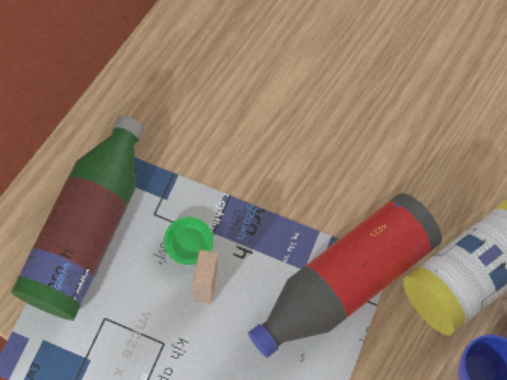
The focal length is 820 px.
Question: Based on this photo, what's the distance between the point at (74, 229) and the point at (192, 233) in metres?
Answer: 0.126

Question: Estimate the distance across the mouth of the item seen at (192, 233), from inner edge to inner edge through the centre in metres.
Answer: 0.042

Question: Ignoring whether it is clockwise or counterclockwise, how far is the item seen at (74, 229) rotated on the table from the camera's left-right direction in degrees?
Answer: 69

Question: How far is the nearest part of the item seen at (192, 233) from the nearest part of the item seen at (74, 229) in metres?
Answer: 0.045

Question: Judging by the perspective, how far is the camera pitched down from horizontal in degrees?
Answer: 69

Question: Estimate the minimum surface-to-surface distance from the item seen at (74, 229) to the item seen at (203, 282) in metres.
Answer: 0.088

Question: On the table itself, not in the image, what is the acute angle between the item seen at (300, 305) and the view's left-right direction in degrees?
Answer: 39

